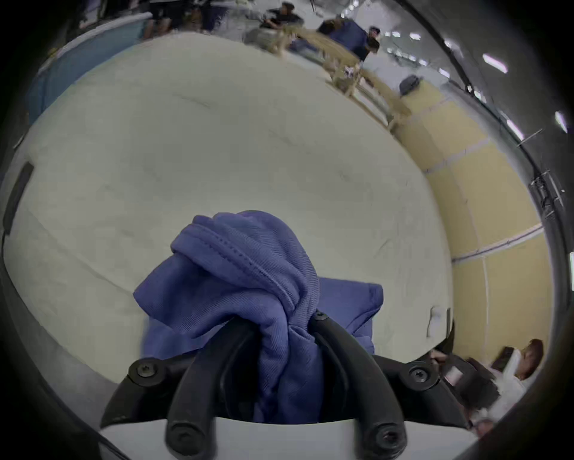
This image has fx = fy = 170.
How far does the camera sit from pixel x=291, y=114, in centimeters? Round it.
35
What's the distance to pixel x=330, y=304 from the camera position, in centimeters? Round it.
20
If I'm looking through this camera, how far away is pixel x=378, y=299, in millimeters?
230
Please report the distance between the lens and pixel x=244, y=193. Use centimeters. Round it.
23
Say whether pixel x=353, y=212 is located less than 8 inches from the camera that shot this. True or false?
False
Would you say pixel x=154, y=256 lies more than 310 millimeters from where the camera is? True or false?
False
